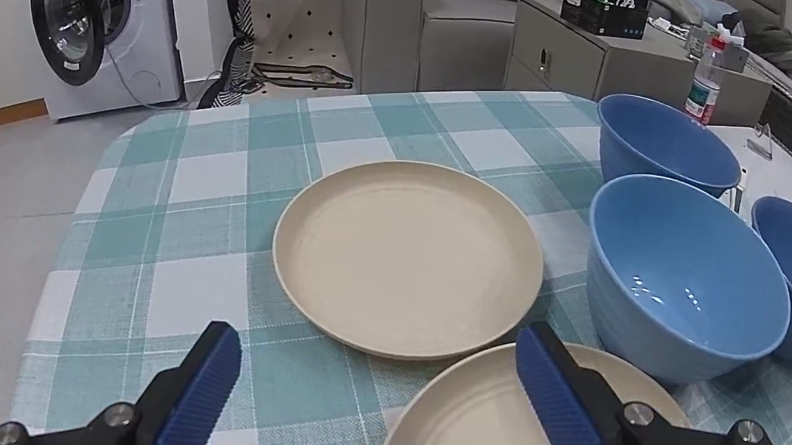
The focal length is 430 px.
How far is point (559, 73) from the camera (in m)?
0.914
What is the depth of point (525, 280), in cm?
29.5
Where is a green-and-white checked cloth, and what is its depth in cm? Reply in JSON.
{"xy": [169, 243], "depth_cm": 32.9}
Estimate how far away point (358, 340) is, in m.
0.267
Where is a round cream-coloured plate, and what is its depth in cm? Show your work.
Position in the image: (399, 259)
Edges: (273, 260), (542, 260)
Apparent span = 542 − 273 = 269 px
Real span ≈ 19.4 cm
Depth = focal length × real span / apparent span = 430 × 19.4 / 269 = 31.0 cm
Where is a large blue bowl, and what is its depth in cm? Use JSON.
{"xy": [686, 294], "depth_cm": 27.6}
